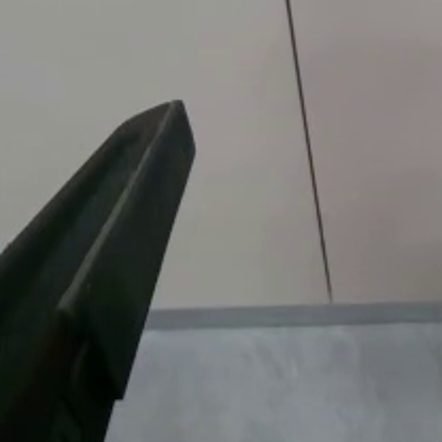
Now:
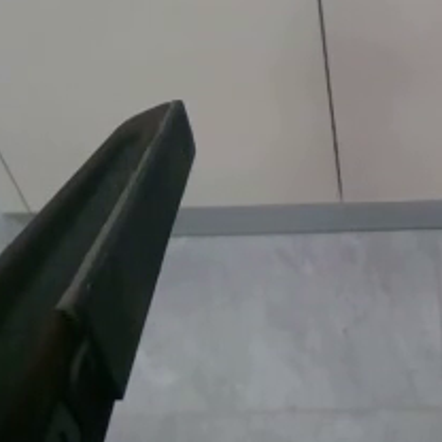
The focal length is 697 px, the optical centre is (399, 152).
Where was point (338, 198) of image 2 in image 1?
[327, 298]
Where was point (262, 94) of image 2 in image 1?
[234, 193]
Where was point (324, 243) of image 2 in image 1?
[312, 337]
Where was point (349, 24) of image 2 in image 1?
[337, 117]
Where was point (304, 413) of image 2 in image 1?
out of view
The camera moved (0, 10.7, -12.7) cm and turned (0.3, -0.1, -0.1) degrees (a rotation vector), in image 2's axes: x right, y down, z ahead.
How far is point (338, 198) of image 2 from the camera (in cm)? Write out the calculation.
Match in image 1: (327, 298)
Lens distortion: small
Corrected for the turn = (327, 298) rotated by (-0.3, 0.1, 0.1) degrees = (328, 302)
Shift in y = 302 - 198 = 104 px
Pixels from centre = 302 - 152 = 150 px
Depth = (focal length * move down - pixels from centre * move ahead) / shift = (697 * 10.7 - 150 * (-12.7)) / 104 = (7457.9 - (-1905)) / 104 = 9362.9 / 104 = 90.0 cm
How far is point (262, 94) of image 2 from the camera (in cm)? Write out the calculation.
Match in image 1: (234, 193)
Lens distortion: small
Corrected for the turn = (234, 193) rotated by (-0.3, 0.1, 0.1) degrees = (235, 196)
Shift in y = 196 - 94 = 102 px
Pixels from centre = 196 - 152 = 44 px
Depth = (focal length * move down - pixels from centre * move ahead) / shift = (697 * 10.7 - 44 * (-12.7)) / 102 = (7457.9 - (-558.8)) / 102 = 8016.7 / 102 = 78.6 cm
